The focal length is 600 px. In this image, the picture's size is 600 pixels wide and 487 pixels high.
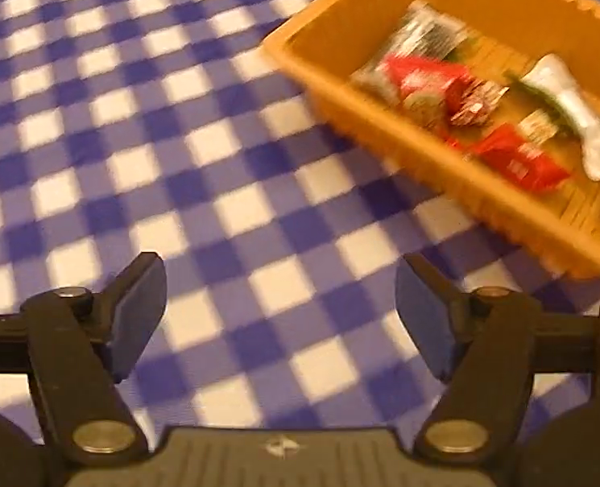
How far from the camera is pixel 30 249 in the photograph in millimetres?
351

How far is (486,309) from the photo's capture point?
99 millimetres

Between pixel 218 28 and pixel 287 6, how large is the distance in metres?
0.06

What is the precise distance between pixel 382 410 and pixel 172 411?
0.11 metres

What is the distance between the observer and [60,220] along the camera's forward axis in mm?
362

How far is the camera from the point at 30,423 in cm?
29.5

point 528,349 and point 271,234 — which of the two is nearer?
point 528,349

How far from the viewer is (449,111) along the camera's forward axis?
15.71 inches

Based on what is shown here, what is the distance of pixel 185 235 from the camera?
36.3 centimetres

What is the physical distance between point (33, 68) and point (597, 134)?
1.406 feet

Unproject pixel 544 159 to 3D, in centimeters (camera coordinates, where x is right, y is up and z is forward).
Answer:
(15.7, 4.9, 36.1)

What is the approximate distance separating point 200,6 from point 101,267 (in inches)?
9.77

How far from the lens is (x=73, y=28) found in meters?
0.45

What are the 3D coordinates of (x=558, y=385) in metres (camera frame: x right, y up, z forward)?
(0.146, -0.087, 0.316)

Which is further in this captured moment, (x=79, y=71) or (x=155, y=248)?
(x=79, y=71)

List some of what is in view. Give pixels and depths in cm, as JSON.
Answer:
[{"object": "blue-and-white checked tablecloth", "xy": [15, 93], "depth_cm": 41.3}]

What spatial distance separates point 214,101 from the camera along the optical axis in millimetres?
415

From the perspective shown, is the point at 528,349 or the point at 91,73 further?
the point at 91,73
